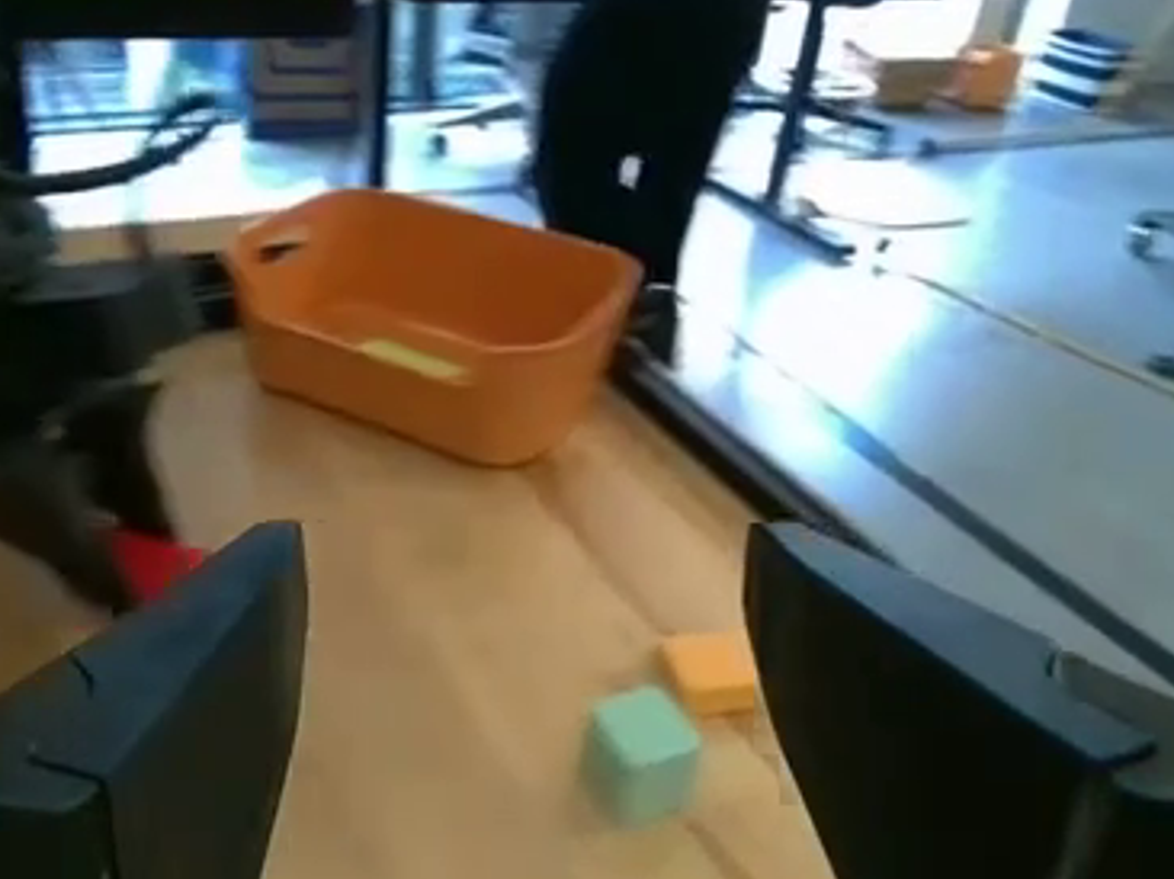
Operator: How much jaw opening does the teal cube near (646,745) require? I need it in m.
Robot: 0.041
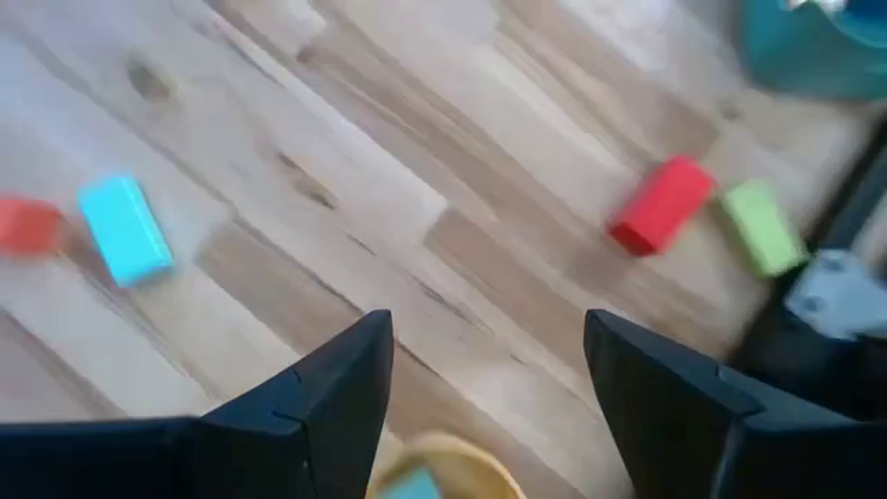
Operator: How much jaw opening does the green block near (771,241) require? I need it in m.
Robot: 0.032
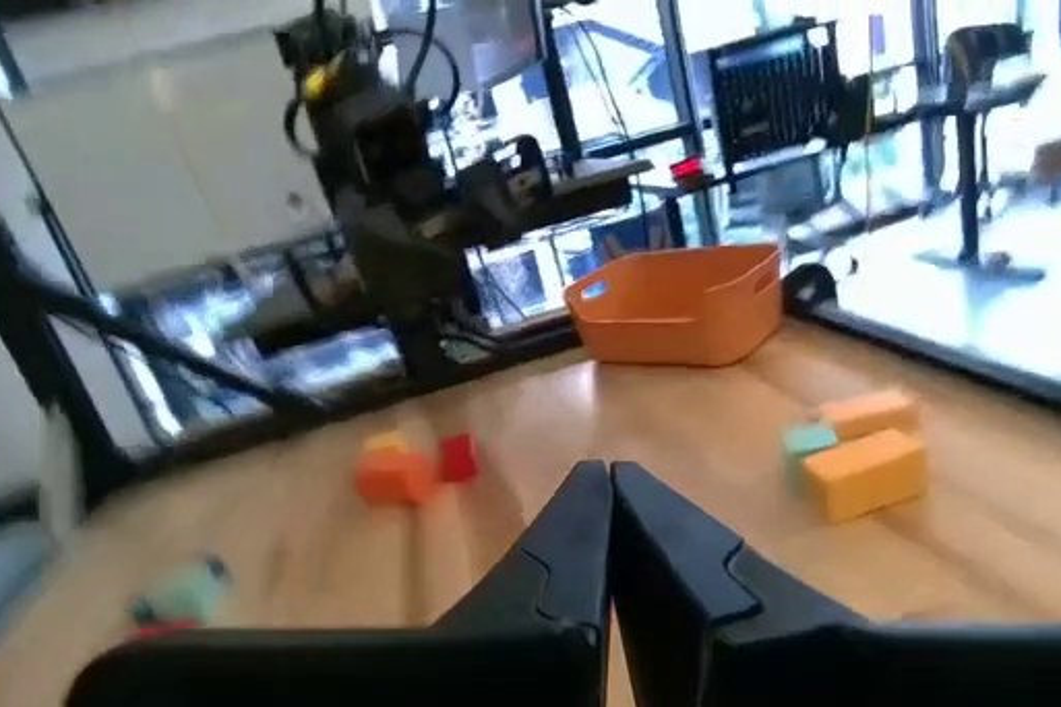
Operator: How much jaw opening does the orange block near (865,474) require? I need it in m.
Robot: 0.038
